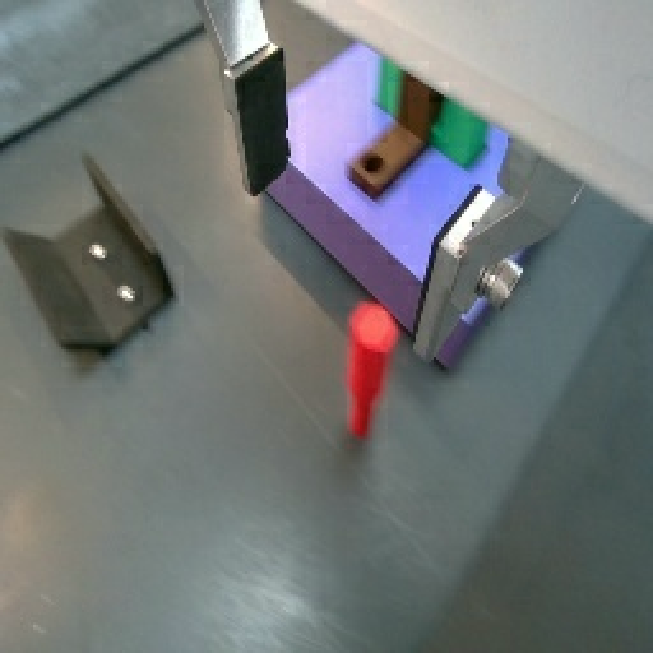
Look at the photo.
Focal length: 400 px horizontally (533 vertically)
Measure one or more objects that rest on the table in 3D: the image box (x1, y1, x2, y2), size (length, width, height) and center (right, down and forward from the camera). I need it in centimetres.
red peg: [347, 301, 398, 439]; [2.4, 1.9, 10.1]; [2.5, 2.8, 25.2] cm

